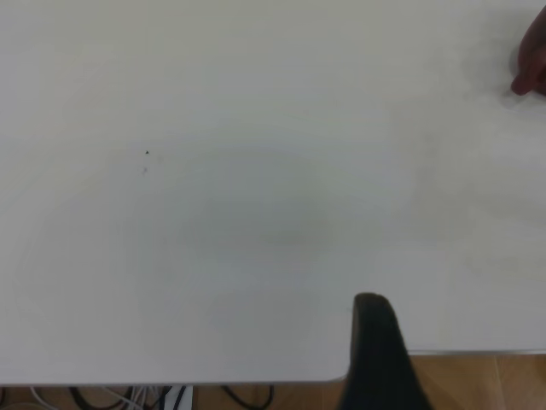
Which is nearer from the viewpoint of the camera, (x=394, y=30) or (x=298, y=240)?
(x=298, y=240)

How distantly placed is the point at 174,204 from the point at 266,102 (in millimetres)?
154

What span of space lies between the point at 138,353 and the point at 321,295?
0.561 ft

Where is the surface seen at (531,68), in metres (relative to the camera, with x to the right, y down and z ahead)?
(0.257, -0.145, 0.537)

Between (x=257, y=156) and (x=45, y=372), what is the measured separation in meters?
0.282

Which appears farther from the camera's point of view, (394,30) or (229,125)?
(394,30)

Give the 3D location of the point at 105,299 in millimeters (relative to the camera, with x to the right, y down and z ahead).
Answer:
(-160, 82, 487)

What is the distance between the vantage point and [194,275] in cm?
49.5

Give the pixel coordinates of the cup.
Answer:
(534, 61)

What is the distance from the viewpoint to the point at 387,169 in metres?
0.539

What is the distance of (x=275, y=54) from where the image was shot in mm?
607

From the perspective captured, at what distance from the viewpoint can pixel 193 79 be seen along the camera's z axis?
59.4 centimetres

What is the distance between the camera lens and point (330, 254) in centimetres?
50.1

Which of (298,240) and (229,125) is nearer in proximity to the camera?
(298,240)

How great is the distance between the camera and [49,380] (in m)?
0.457

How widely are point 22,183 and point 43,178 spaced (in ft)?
0.071

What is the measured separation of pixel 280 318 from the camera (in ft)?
0.359

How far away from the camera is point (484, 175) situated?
21.00 inches
